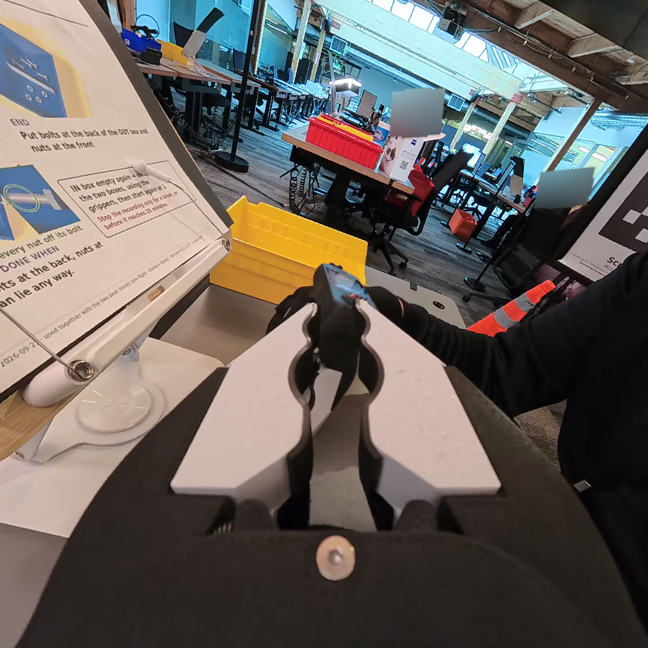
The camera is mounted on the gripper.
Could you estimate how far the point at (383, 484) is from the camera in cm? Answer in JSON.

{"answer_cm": 6.9}

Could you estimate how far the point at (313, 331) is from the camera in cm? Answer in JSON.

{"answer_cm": 12.5}

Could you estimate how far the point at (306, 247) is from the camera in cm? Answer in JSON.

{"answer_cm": 72.1}

